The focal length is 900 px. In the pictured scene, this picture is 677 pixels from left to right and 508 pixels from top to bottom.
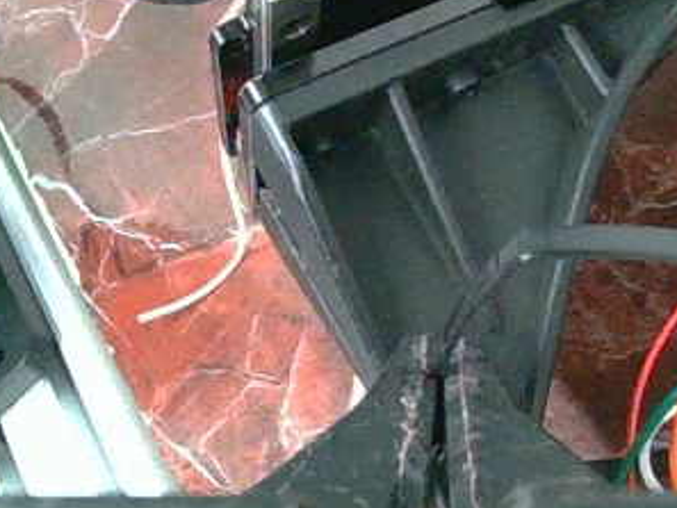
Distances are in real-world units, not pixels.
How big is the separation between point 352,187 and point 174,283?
14.3cm

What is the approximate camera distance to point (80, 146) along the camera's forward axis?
0.341 meters

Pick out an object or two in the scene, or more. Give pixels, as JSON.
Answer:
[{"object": "loose white strand", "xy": [206, 288]}]

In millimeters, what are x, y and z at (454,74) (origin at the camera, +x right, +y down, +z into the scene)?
(21, -32, 158)

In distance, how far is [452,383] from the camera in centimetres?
11.8

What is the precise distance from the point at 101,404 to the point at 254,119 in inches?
6.42

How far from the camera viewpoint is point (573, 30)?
6.35 inches

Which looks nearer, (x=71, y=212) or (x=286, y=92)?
(x=286, y=92)

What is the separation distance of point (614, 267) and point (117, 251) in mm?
169

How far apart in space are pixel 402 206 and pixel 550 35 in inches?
1.67

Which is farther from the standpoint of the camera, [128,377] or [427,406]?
[128,377]

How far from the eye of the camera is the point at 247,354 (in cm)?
26.3

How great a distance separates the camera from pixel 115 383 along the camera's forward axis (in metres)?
0.286

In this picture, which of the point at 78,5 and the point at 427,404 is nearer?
the point at 427,404

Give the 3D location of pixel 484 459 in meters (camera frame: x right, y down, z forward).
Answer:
(0.014, 0.020, 0.087)

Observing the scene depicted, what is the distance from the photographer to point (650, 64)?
15.9 centimetres

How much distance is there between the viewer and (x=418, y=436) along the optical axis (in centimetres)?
10.1

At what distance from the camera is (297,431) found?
24.4 cm
